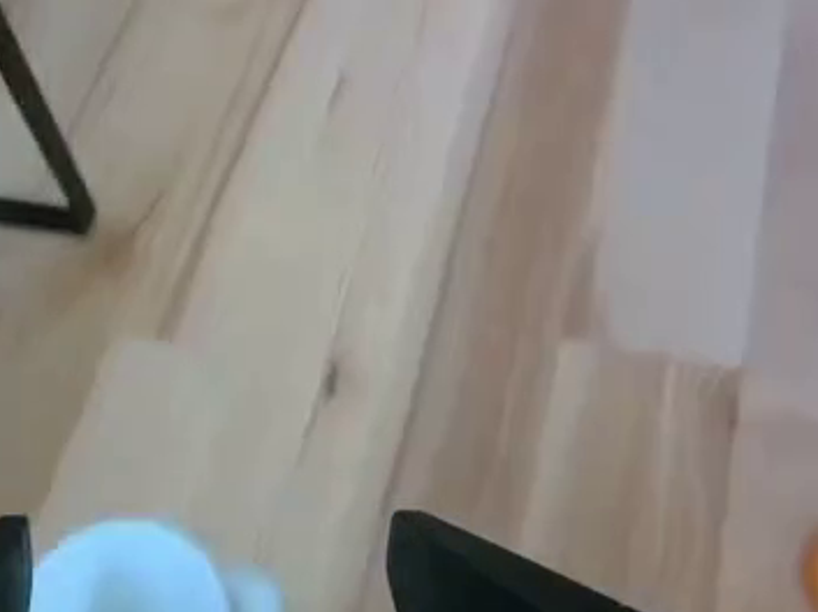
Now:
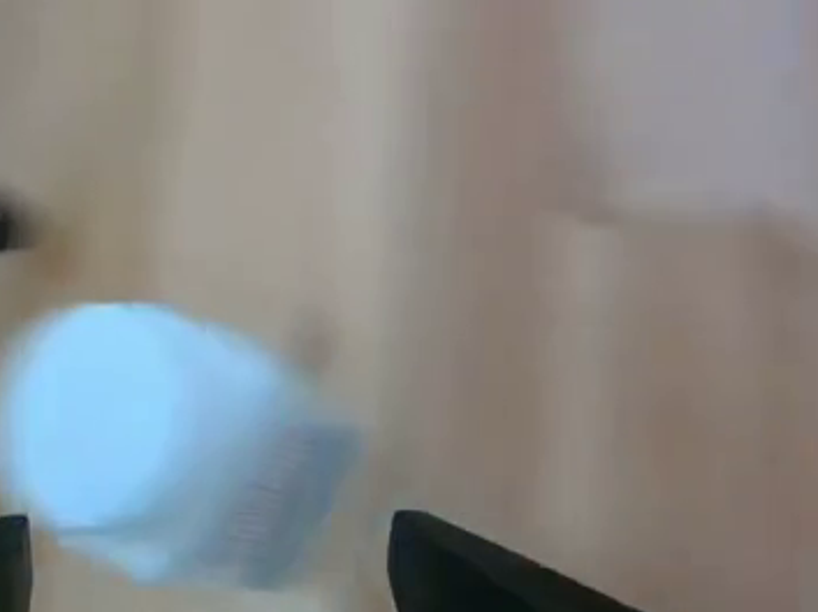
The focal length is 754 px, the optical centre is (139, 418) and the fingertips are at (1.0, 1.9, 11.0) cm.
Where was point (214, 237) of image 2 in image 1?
[263, 276]
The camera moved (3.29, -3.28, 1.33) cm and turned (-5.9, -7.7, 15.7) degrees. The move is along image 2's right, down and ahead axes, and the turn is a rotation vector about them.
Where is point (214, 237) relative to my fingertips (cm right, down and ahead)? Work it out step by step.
In image 1: (263, 276)
Lens distortion: small
Corrected for the turn = (263, 276) rotated by (5.9, 7.7, -15.7) degrees = (317, 145)
Disparity in x = 317 - 214 = 103 px
Pixels from centre = 317 - 139 = 178 px
Depth = (focal length · move right - pixels from centre · move ahead) / disparity = (754 · 3.29 - 178 · 1.33) / 103 = (2480.66 - 236.74) / 103 = 2243.92 / 103 = 21.8 cm
Right of the camera = (x - centre x) · depth / focal length = (214 - 139) · 21.8 / 754 = 2.2 cm
Down from the camera = (y - centre y) · depth / focal length = (237 - 418) · 21.8 / 754 = -5.2 cm
Offset = (right, down, depth) - fingertips = (2.2, -5.2, 21.8) - (1.0, 1.9, 11.0) = (1.2, -7.1, 10.8) cm
Would the fingertips close on that exact spot? no
